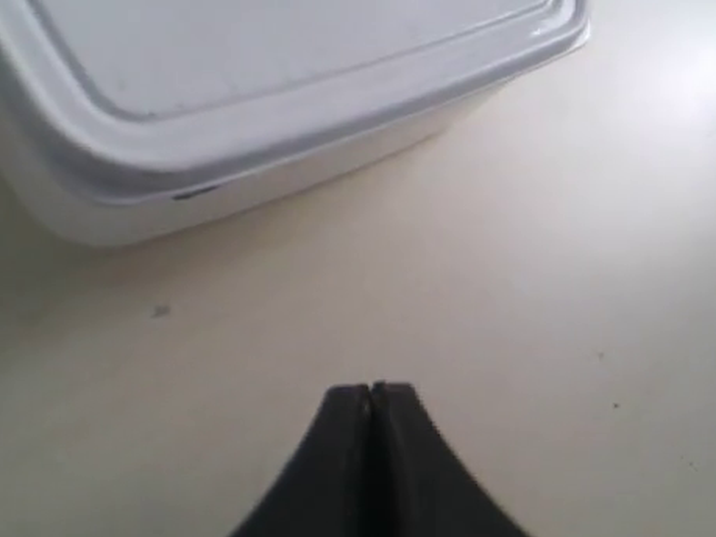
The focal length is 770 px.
Q1. How far past the fingertips, in the pointing direction, is the container @ (258, 7)?
[A] 14.8 cm
[B] 9.9 cm
[C] 6.6 cm
A1. [C]

Q2. Hey, is the hand aimed at the container @ (258, 7) to within about 3 cm?
[A] No
[B] Yes
A2. [A]

